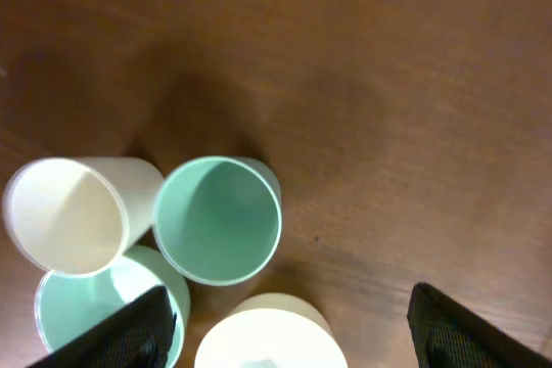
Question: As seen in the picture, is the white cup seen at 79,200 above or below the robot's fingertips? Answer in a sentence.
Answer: The white cup seen at 79,200 appears above the robot's fingertips in the picture.

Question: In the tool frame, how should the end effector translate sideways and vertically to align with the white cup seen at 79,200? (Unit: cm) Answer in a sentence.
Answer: To line the gripper up with the white cup seen at 79,200 in its own frame, it should move 15.2 cm left and 4.0 cm down.

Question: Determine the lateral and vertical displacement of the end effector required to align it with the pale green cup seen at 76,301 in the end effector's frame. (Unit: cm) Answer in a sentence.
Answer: The sideways and vertical offset from the gripper's axis to the pale green cup seen at 76,301 is 19.1 cm left and 14.5 cm down.

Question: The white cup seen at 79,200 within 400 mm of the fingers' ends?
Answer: yes

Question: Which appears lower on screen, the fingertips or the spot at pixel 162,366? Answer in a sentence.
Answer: In the 2D image, the spot at pixel 162,366 appears lower than the fingertips.

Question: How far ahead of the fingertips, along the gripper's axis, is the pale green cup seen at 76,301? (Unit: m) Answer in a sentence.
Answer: To be level with the pale green cup seen at 76,301, the gripper must still advance 0.142 m.

